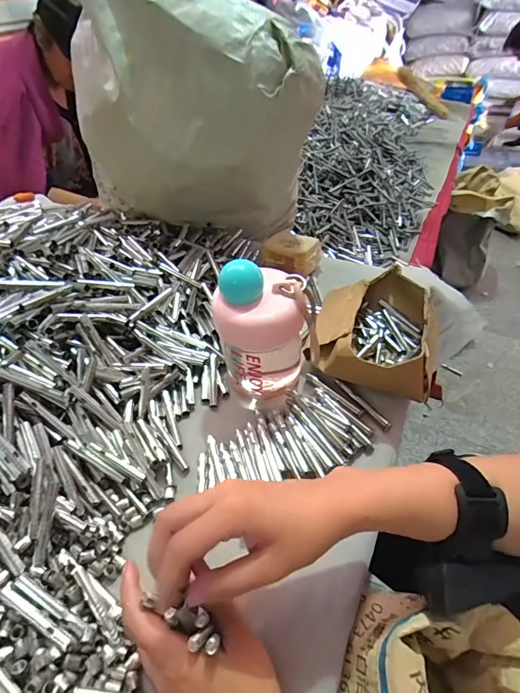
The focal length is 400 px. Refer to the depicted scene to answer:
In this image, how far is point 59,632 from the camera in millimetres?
290

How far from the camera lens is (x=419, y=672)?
10.49 inches

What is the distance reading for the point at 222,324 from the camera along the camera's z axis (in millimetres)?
376

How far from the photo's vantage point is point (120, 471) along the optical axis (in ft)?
1.242

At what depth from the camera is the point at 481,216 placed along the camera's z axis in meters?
1.500

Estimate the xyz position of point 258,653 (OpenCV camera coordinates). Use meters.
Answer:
(-0.001, 0.202, 0.262)

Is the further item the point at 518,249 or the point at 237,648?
the point at 518,249

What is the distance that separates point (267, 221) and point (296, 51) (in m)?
0.305

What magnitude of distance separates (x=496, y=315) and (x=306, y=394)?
1.338 m

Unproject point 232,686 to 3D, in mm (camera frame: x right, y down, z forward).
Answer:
(-17, 208, 244)

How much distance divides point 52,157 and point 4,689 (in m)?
1.348

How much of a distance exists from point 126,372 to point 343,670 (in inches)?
13.47

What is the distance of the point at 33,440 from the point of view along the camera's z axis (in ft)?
1.214

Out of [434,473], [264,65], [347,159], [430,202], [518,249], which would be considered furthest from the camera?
[518,249]

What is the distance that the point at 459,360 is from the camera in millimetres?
1373

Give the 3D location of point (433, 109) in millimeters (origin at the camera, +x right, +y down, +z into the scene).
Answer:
(915, -1246, 2093)

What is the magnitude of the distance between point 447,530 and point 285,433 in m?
0.169

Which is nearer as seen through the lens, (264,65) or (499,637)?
(499,637)

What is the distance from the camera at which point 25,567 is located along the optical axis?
1.041 ft

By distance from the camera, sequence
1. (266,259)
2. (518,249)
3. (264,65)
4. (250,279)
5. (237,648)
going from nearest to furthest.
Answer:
(237,648) → (250,279) → (264,65) → (266,259) → (518,249)

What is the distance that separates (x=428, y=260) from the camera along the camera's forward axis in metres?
1.063

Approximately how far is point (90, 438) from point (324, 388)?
255 millimetres

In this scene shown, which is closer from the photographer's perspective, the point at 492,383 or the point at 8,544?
the point at 8,544
